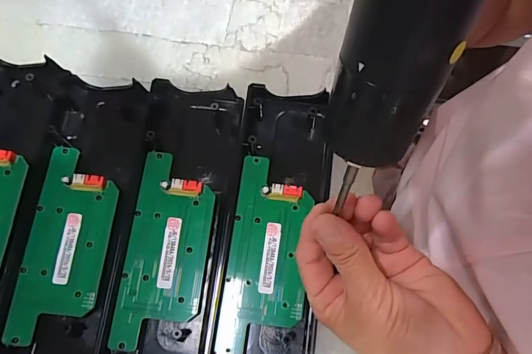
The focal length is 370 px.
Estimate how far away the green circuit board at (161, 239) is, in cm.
24.9
